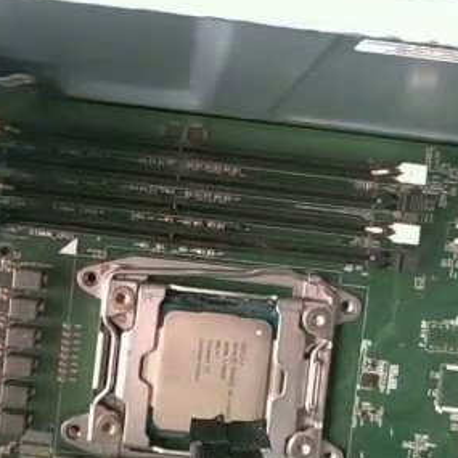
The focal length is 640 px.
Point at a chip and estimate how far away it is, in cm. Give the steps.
Location: (206, 372)
Edge pixels: (143, 372), (267, 372)
Apparent size = 267 - 143 = 124 px
Real size ≈ 4.4 cm
Depth = focal length · real size / apparent size = 640 · 4.4 / 124 = 22.7 cm
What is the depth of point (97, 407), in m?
0.228
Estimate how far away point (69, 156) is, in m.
0.234
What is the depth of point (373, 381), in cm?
23.6
